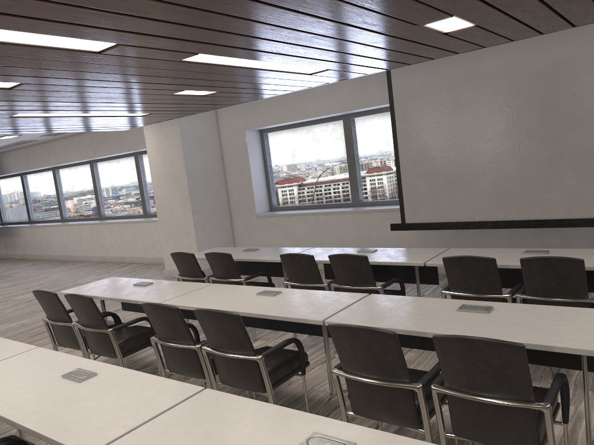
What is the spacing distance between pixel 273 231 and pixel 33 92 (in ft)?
16.9

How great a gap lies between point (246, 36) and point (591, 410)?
10.0 ft

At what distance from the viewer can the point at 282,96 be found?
799 cm

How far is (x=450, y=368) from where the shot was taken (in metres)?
2.25

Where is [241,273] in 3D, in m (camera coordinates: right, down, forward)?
(-0.68, 0.62, 6.29)

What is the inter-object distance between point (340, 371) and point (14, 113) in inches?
150

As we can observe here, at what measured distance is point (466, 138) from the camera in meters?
5.79

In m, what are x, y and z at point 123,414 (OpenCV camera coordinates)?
(-0.72, 0.80, 2.14)

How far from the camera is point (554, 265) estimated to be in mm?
3274

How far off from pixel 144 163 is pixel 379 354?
9493 millimetres

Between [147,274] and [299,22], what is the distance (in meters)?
7.61

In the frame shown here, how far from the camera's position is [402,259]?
445cm

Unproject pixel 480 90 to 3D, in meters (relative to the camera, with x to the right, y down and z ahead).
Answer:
(2.00, -1.45, 5.61)

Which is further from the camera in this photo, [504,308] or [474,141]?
[474,141]

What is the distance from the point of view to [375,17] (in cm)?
286

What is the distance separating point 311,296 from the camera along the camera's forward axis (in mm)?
3612

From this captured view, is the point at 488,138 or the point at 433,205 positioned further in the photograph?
the point at 433,205

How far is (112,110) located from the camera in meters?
5.21

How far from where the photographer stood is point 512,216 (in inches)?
222

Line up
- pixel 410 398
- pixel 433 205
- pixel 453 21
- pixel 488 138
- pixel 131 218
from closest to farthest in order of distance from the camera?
pixel 410 398, pixel 453 21, pixel 488 138, pixel 433 205, pixel 131 218

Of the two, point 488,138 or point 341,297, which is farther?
point 488,138

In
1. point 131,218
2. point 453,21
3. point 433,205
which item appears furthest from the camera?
point 131,218

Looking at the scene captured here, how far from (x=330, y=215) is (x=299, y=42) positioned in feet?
15.6
